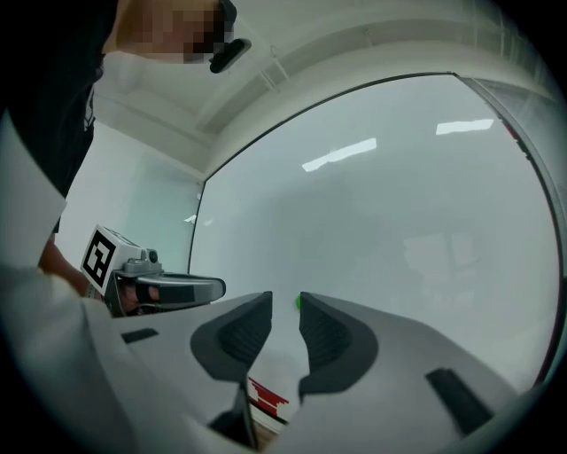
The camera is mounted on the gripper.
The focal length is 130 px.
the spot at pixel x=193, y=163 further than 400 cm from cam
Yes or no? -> No.
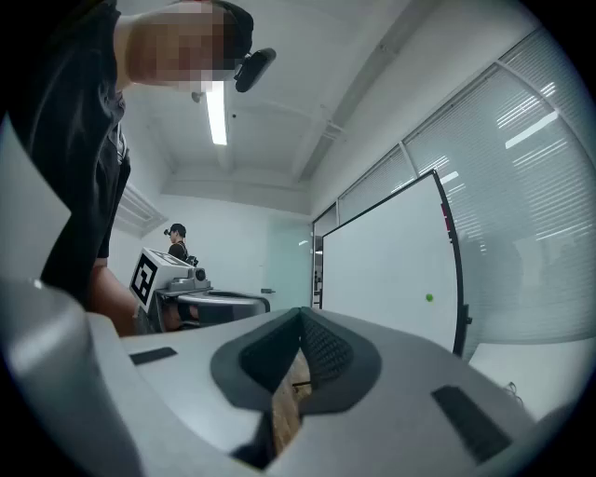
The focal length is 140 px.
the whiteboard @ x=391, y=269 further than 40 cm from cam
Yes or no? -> Yes.
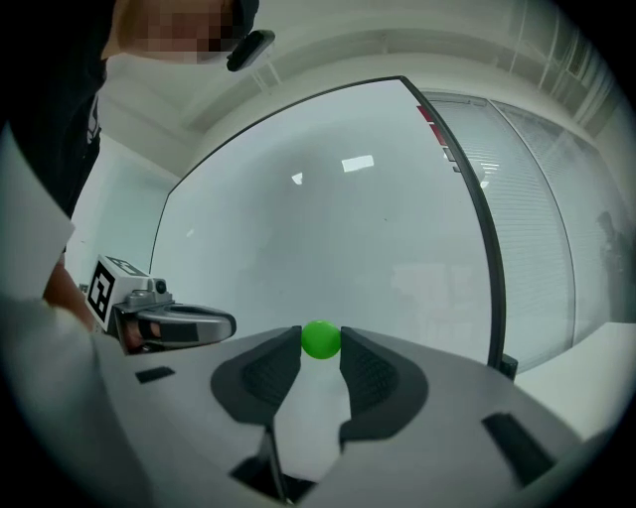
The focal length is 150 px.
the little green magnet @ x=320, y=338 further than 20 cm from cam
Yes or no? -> No.
